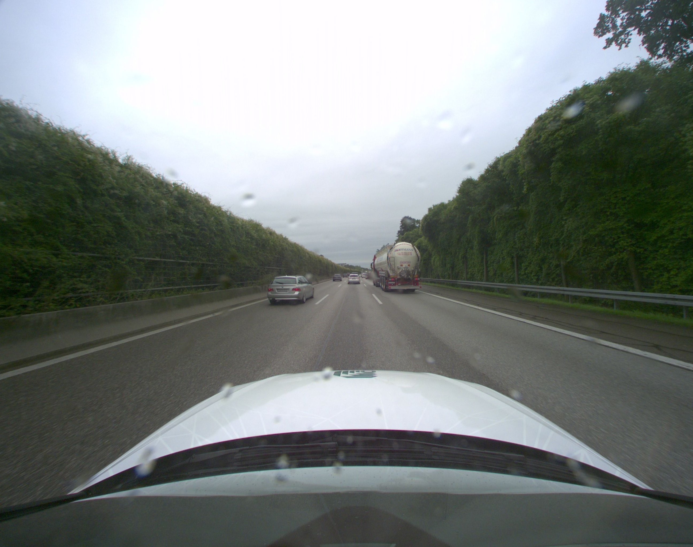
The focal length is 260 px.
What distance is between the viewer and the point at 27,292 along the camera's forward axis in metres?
5.23

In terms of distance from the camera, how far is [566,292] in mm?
11657

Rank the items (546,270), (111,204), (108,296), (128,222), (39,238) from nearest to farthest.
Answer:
(39,238) → (108,296) → (111,204) → (128,222) → (546,270)

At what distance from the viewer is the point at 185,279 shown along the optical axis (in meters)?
10.6

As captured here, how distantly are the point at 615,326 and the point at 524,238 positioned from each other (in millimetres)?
10695

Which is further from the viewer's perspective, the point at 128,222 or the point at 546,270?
the point at 546,270

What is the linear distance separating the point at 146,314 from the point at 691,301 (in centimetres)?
1557

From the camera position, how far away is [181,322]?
27.6ft

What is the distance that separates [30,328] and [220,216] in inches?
345

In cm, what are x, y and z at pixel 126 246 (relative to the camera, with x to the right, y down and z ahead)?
(-656, -74, 756)

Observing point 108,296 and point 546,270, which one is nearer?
point 108,296

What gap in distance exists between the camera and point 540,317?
8.57 m

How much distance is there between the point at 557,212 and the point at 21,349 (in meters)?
19.1

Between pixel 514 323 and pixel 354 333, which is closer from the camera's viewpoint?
pixel 354 333

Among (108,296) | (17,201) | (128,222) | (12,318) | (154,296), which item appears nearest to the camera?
(12,318)

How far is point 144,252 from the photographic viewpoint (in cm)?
852

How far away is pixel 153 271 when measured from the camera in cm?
902

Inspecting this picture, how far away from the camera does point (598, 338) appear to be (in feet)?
19.1

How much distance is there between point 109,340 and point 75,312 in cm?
91

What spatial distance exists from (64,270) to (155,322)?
2.38 metres

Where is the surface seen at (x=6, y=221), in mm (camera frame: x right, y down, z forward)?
(-6201, -902, 4665)

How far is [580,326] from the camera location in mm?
7015

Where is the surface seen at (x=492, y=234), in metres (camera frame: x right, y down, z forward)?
(10.46, -2.74, 19.23)
